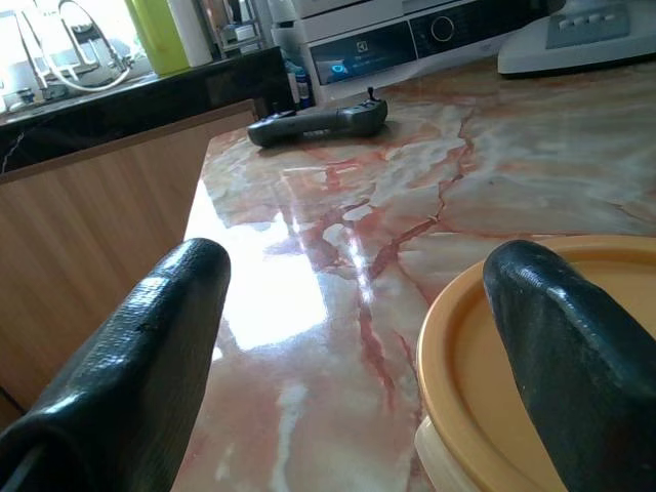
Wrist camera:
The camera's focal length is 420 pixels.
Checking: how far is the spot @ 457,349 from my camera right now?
It's about 14.6 centimeters away.
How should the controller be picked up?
Grip its body, avoiding the small sticks
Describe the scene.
Two dark gripper fingers reach over a glossy, marble-patterned surface with reddish veins, and a round orange-yellow dish sits under the right one. A dark handheld controller with small sticks lies further back, near a white appliance with a dark panel and a dial. On the left are a wood-grain cabinet and a dark counter with a faucet.
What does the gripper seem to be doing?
Reaching around the rim of a round, orange-yellow dish
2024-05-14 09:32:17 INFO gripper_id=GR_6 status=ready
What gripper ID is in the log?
The gripper ID in the log is GR_6.
